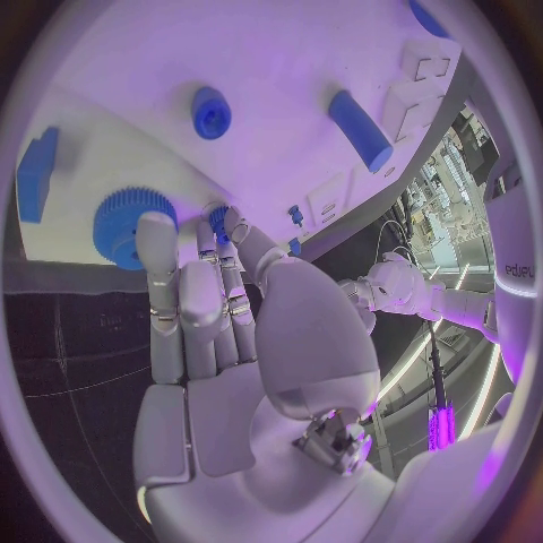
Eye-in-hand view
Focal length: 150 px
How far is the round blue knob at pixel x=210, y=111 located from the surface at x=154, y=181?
About 5.8 cm
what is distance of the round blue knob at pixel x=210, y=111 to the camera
About 3.6 cm
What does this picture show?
A robot hand reaches towards a small toothed part beside a large gear on a pale surface that also holds several other blue parts, with robot parts and a lit indoor space in the background.
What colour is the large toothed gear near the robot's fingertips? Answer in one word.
Blue
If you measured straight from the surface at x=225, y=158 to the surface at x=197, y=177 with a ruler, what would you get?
About 2.5 cm
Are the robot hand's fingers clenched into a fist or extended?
Extended, not in a fist
